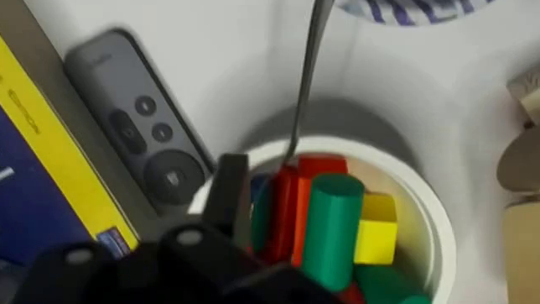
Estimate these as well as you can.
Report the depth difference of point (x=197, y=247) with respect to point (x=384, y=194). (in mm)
-252 millimeters.

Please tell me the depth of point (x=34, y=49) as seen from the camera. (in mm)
357 millimeters.

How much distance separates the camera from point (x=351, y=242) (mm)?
341 millimeters.

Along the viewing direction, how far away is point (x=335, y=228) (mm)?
333 millimeters.

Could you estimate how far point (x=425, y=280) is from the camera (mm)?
360 millimeters.

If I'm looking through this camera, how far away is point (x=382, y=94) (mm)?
366 millimeters.

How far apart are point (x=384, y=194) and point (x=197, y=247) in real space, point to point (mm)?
265 millimeters.

